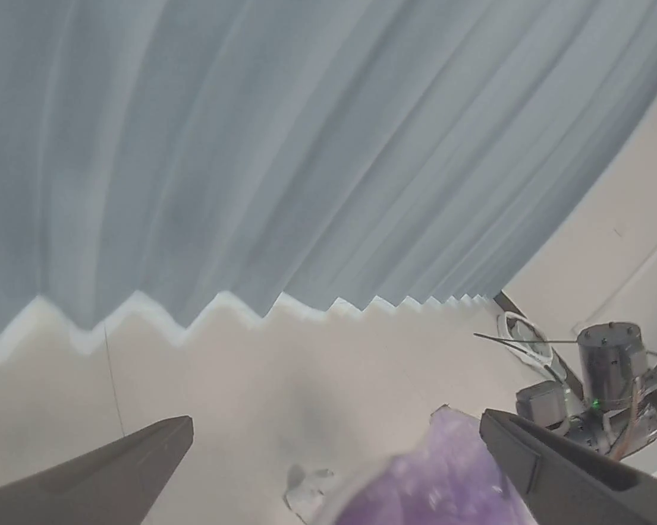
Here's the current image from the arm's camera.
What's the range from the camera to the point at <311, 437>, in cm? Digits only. 59.6
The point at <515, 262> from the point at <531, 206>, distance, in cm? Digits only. 56.6
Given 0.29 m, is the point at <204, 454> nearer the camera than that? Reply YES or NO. NO
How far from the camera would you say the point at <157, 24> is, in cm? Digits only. 23.9
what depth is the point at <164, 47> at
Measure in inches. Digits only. 10.6
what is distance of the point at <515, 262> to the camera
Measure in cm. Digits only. 160.0
